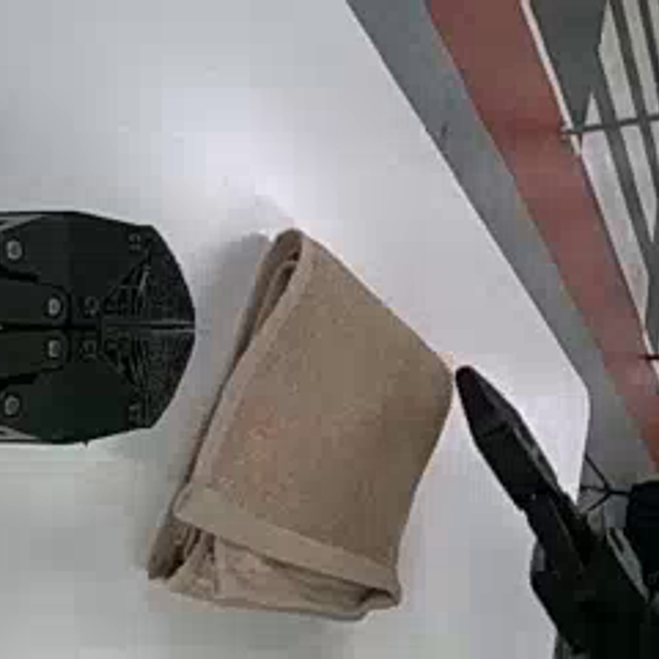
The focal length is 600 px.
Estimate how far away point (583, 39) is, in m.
3.642
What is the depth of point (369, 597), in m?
0.388
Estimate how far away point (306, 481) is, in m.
0.342
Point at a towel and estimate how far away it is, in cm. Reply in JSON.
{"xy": [325, 413], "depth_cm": 35.2}
